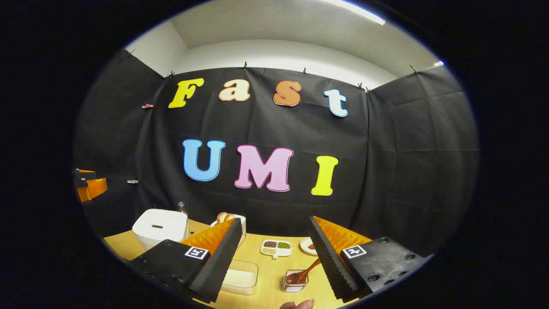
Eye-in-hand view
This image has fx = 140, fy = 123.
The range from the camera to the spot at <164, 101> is 77.6 cm.
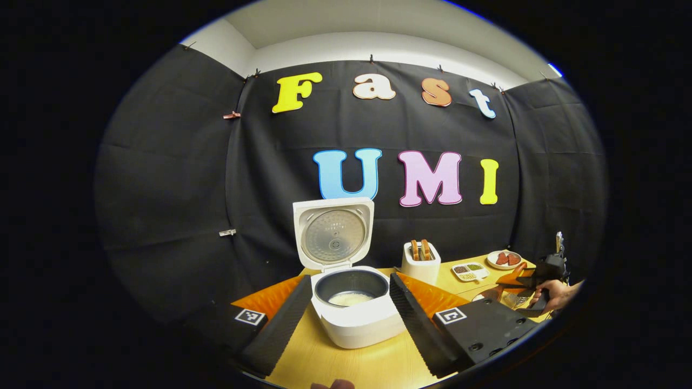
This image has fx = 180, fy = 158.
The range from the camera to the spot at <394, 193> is 80.6 cm.
